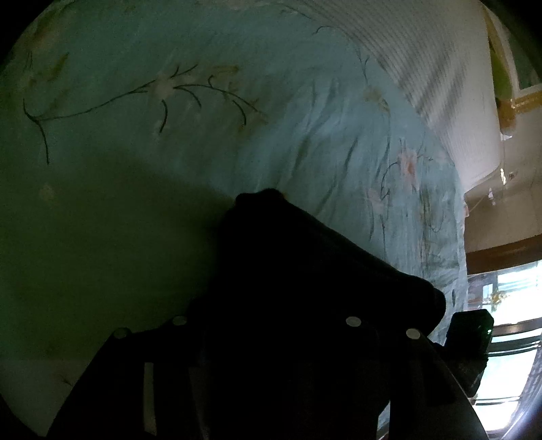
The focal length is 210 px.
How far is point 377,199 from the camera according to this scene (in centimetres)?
22.5

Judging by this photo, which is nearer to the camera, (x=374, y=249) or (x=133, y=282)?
(x=133, y=282)

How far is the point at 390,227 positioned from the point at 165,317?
0.850 feet

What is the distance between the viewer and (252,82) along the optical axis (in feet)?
0.465

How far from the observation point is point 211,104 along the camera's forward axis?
12.6 cm

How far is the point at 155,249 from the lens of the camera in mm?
106

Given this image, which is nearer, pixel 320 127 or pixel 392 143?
pixel 320 127

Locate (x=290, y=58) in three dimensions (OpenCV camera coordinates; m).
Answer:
(0.022, -0.172, 0.160)

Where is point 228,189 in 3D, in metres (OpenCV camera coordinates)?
(-0.025, -0.024, 0.130)

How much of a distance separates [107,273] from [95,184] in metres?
0.052

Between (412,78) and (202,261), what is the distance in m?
0.478

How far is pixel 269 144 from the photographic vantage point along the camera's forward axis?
14.8 cm

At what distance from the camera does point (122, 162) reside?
0.317 ft

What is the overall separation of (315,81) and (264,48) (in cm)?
6.5

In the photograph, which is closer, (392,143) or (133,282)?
(133,282)

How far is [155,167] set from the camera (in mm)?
107

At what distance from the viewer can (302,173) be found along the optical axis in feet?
0.537
